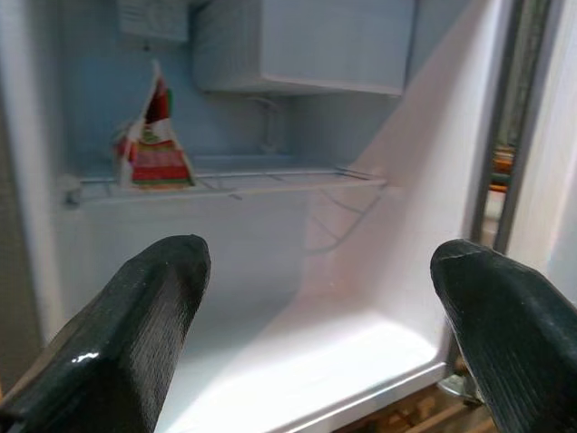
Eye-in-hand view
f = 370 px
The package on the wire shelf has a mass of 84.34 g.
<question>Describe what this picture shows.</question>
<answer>Two dark gripper fingers reach toward the inside of an open, mostly empty white refrigerator, where a red, white and green package sits on a wire shelf.</answer>
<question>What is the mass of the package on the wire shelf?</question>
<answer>84.34 g</answer>
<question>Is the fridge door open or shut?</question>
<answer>Open</answer>
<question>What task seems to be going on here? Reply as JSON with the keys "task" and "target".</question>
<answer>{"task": "reaching into an open fridge, either to pick up or having just placed an item", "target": "red, white and green package on the shelf"}</answer>
<question>how far away is the spot at pixel (208,179) from the camera in this shot
A rough figure will do.</question>
<answer>~41 cm</answer>
<question>Out of the spot at pixel (270,112) and the red-and-white carton at (151,142), which one is the farther away?</question>
<answer>the spot at pixel (270,112)</answer>
